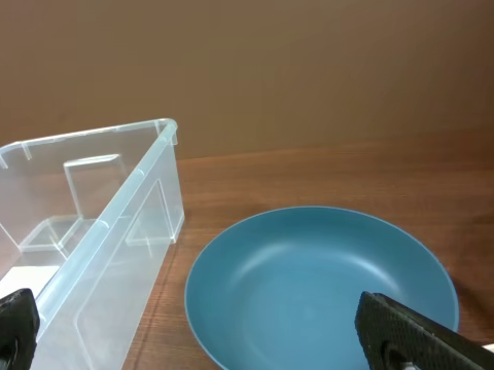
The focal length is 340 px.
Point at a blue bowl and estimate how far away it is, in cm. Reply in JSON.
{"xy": [283, 271], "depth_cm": 34.2}
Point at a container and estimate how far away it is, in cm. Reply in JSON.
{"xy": [55, 220], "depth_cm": 53.2}
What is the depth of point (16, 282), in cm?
41.1
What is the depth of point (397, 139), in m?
0.548
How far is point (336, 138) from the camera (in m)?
0.575
